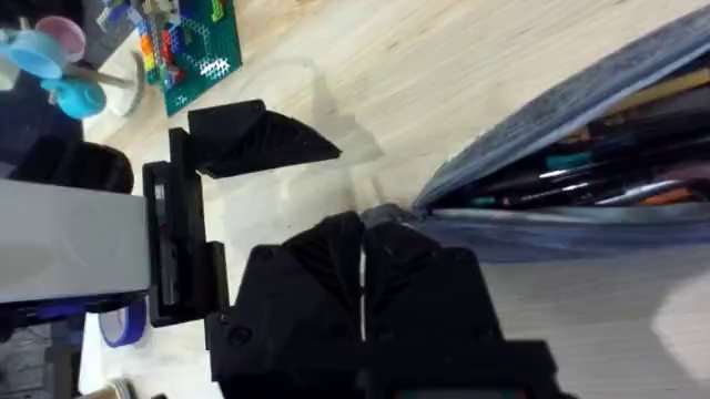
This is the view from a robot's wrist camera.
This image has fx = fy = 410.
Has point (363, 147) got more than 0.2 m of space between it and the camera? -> Yes
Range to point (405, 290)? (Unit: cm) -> 12.7 cm
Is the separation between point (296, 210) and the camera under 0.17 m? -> No
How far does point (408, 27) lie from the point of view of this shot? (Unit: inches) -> 13.0 in
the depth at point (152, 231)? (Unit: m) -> 0.242 m
